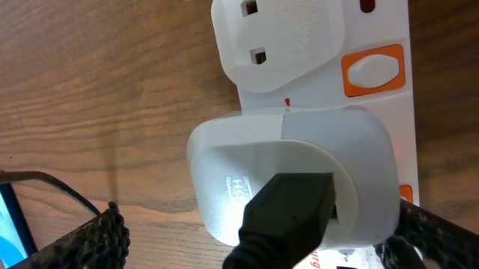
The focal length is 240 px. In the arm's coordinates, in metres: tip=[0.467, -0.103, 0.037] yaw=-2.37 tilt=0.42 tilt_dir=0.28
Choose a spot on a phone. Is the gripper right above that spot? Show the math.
Phone: at (17, 243)
Going straight down, the gripper lands at: (236, 222)
Gap right in the picture ~ -0.279 m
Gap up in the picture ~ -0.126 m
Picture right, in the arm's axes = (cos(yaw), sin(yaw)) = (cos(-2.37), sin(-2.37)) = (-0.717, -0.697)
Picture up, in the arm's axes = (-sin(yaw), cos(yaw)) = (0.697, -0.717)
Move = gap right * picture right + gap up * picture up = -0.279 * (-0.717, -0.697) + (-0.126) * (0.697, -0.717) = (0.112, 0.285) m
Goal = tip + move = (0.467, -0.103) + (0.112, 0.285) = (0.579, 0.182) m
Length of the move = sqrt(0.112**2 + 0.285**2) = 0.306 m
Lined up (within 0.02 m)? 0.306 >= 0.02, so no
